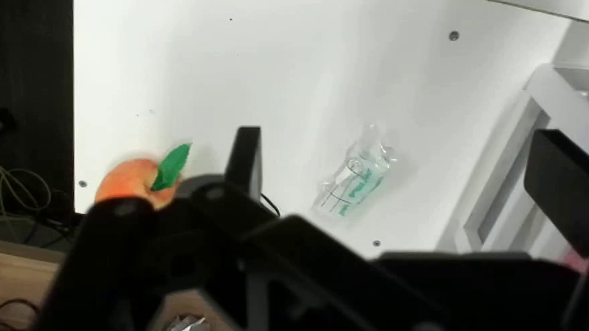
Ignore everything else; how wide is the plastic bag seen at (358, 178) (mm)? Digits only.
38

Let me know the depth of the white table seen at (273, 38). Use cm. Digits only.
39.4

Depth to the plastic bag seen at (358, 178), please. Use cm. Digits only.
44.7

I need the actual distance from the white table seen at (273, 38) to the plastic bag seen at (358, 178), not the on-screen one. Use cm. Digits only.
15.0

